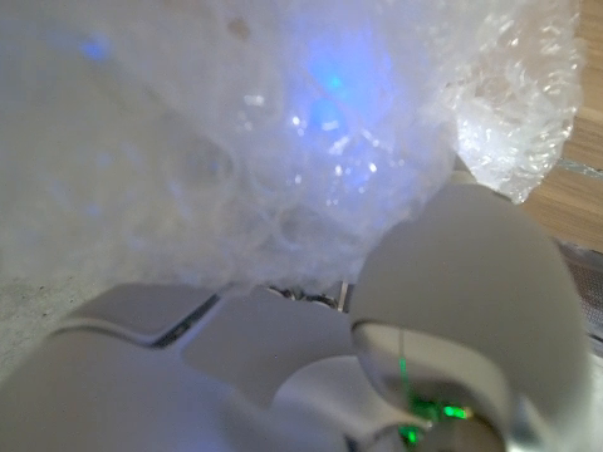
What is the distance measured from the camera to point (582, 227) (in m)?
0.383

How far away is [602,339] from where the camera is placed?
0.401 m

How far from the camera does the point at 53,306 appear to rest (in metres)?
0.521

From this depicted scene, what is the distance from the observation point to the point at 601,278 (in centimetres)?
43.3

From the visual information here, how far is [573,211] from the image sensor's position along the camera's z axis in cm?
34.9

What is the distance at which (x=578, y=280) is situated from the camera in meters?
0.434

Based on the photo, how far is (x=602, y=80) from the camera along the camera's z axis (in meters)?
0.162
